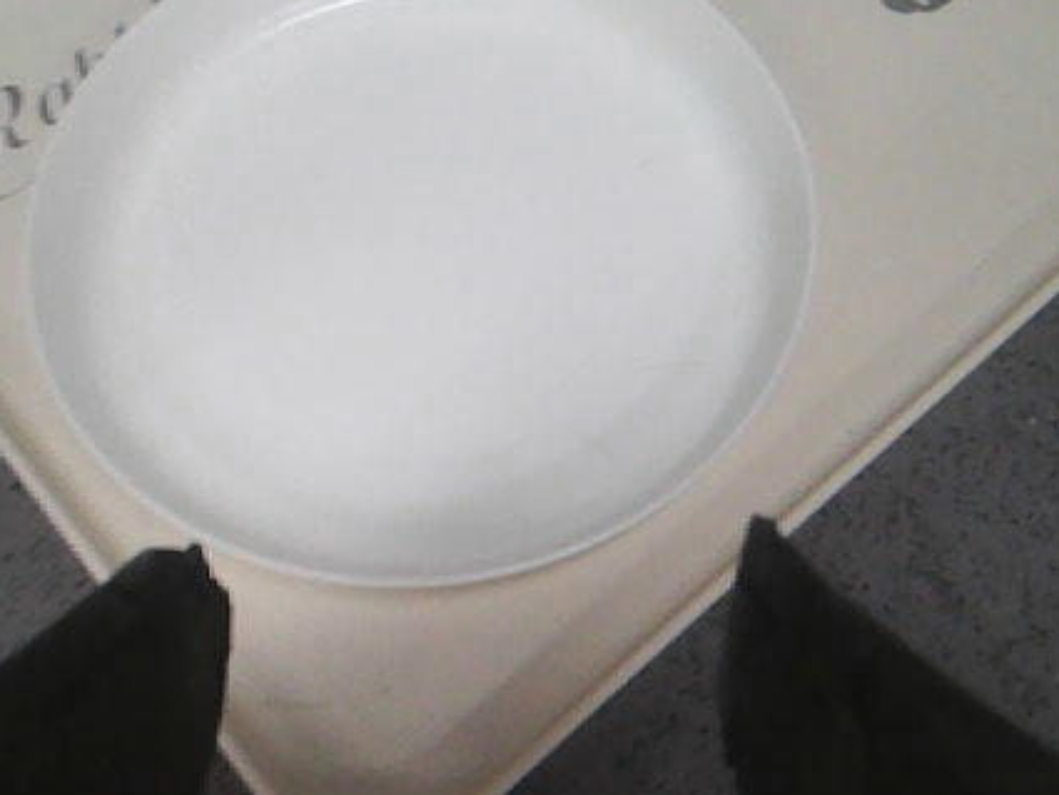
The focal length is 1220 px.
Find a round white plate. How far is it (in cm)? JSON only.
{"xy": [419, 220], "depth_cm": 30.6}
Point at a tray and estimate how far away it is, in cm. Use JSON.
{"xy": [997, 108], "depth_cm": 31.3}
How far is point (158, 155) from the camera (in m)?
0.317
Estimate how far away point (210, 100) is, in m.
0.324
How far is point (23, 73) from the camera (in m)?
0.338
